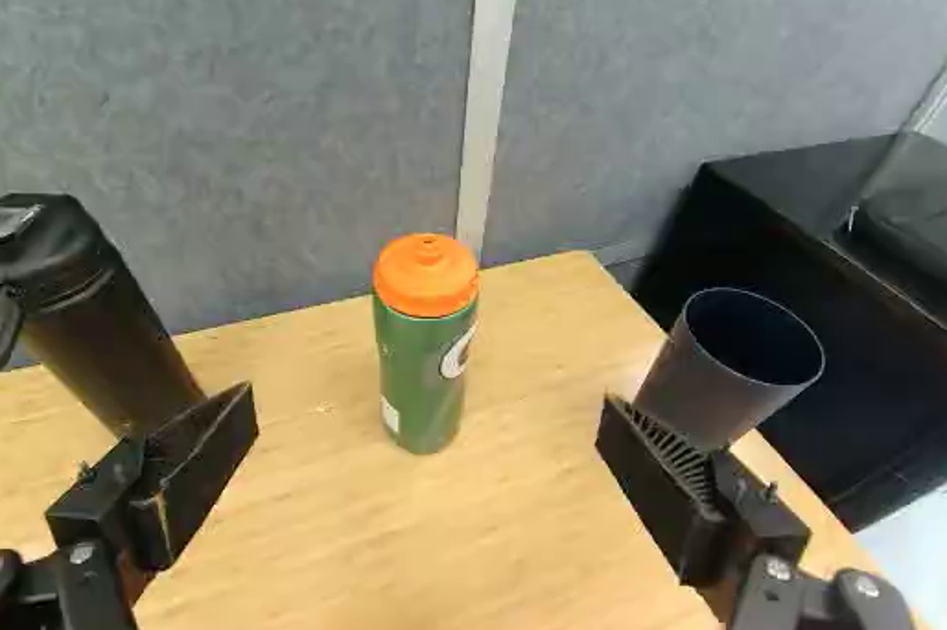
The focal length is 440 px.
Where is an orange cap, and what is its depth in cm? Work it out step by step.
Position in the image: (426, 277)
Edge pixels: (373, 275), (478, 275)
Size in pixels = 478 − 373 = 105 px
Real size ≈ 6.8 cm
Distance = focal length × real size ÷ size in pixels = 440 × 6.8 ÷ 105 = 28.5 cm
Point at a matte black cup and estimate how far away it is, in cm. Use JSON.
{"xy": [706, 387], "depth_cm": 29.9}
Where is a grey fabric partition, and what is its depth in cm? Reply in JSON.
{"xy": [168, 24], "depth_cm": 33.7}
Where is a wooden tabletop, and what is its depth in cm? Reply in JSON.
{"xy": [336, 581], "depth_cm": 33.5}
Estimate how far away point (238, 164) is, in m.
0.427
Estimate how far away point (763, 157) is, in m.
0.638
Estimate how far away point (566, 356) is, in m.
0.498
